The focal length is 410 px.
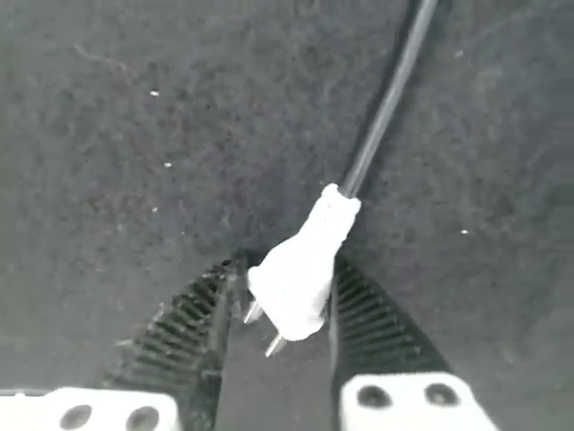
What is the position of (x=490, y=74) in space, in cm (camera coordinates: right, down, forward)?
(4.6, -3.0, 9.0)

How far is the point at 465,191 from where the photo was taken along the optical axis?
0.348ft

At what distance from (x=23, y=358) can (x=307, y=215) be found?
12.8 centimetres

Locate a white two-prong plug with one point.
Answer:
[297, 278]

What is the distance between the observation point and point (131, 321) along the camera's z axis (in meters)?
0.141

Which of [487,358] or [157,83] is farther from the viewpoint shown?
[487,358]

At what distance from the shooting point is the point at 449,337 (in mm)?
134

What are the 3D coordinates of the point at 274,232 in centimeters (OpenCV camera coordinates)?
(-0.2, 0.7, 11.7)

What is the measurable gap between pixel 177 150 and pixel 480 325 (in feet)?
0.350

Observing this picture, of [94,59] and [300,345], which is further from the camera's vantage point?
[300,345]

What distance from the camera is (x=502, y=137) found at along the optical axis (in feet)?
0.320

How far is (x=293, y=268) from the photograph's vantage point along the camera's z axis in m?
0.111

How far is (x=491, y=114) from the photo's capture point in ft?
0.311

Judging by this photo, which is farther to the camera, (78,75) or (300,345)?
(300,345)

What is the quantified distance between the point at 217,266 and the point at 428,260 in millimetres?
62

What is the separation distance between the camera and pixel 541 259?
0.114 metres

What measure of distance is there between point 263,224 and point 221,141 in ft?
0.088

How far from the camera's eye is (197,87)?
0.097 m
